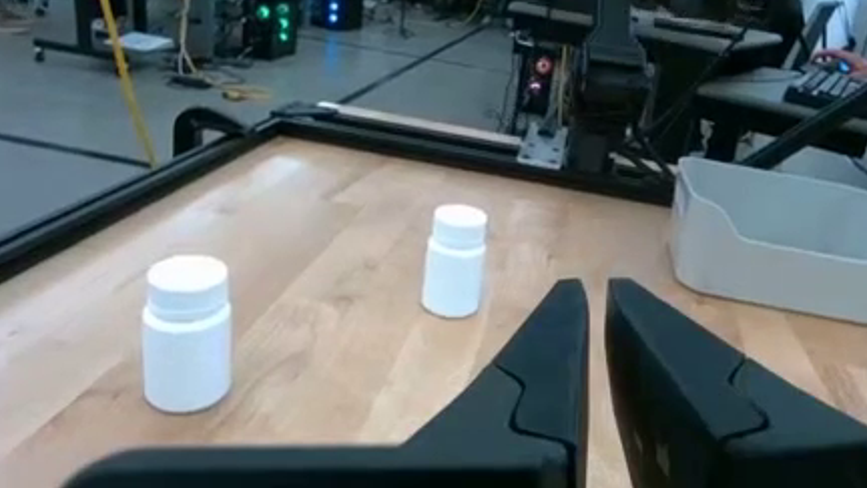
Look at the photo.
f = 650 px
Query: Calculate the end-effector-frame translation, excluding approach, that aligns the gripper with the bottle seen at <187, 334>. Answer in inches. Round it. Reply in plain English.
Result: 7 in to the left and 5 in down.
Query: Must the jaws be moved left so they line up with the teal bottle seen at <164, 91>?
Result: I don't see the teal bottle anywhere in the frame.
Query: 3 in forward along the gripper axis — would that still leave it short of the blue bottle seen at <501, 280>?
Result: I don't see any blue bottle in this image.
